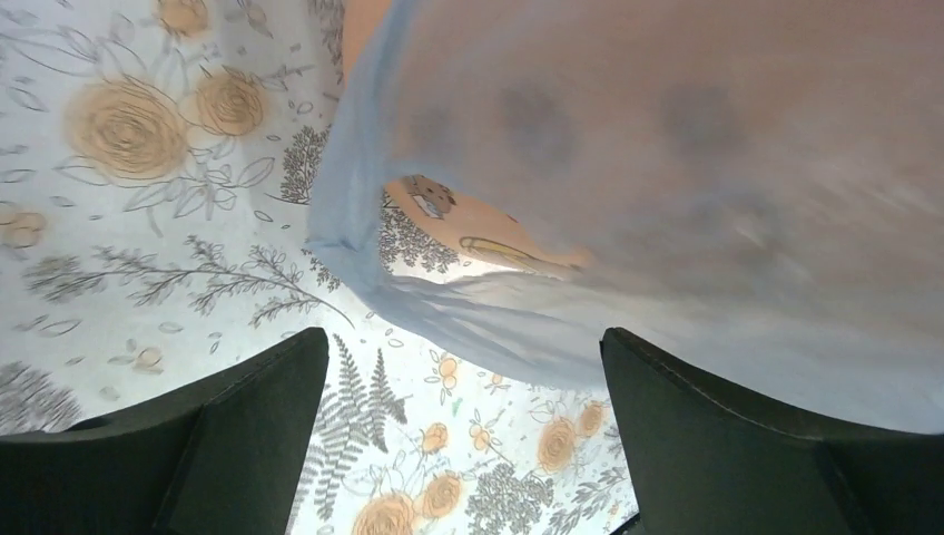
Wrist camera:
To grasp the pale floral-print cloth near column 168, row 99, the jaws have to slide left.
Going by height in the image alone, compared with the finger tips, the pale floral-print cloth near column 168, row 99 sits higher.
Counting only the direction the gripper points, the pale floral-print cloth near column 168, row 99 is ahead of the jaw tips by 0.100 metres.
